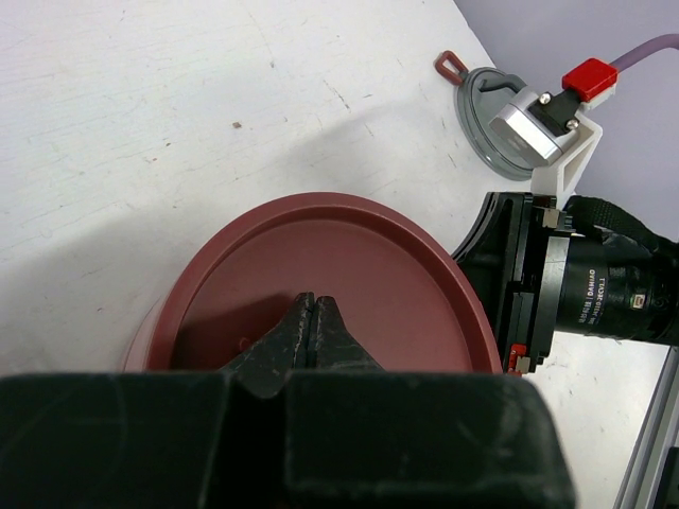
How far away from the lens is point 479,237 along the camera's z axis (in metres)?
0.236

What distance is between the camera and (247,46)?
336 millimetres

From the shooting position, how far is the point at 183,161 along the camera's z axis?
28.0 cm

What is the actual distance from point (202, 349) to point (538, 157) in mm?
193

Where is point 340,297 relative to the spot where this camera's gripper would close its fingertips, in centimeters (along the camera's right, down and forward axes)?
(0.9, -0.2, 1.1)

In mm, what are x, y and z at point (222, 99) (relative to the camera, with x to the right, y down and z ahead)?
(-82, -119, 310)

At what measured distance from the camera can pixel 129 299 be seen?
0.788 ft

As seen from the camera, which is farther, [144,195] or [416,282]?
[144,195]

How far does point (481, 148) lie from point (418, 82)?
9.9 centimetres

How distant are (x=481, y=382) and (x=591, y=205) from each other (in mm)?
234

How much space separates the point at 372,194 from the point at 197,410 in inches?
13.21

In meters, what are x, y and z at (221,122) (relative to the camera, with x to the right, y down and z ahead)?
(-0.081, -0.100, 0.304)

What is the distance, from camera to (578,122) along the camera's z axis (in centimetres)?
21.2

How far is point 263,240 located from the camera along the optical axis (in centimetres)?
15.0

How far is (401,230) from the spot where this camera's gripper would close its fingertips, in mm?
51

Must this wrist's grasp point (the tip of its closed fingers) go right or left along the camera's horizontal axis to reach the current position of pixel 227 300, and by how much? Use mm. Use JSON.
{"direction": "left", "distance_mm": 30}

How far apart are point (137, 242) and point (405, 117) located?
0.282m

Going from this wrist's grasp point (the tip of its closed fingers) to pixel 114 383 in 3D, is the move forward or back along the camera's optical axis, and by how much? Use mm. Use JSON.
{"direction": "back", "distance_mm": 115}

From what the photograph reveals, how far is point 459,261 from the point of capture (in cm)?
24.1

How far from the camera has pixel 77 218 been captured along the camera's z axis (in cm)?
23.8

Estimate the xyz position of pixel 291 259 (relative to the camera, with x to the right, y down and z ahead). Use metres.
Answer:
(-0.015, 0.000, 0.154)

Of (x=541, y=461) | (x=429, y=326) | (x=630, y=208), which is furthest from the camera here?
(x=630, y=208)

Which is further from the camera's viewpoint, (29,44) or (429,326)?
(29,44)

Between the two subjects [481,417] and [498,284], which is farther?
[498,284]

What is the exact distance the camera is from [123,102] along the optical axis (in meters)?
0.271

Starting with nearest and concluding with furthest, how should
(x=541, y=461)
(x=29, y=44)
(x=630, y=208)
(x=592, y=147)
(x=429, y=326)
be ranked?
1. (x=541, y=461)
2. (x=429, y=326)
3. (x=592, y=147)
4. (x=29, y=44)
5. (x=630, y=208)

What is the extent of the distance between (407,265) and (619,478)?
0.416 meters
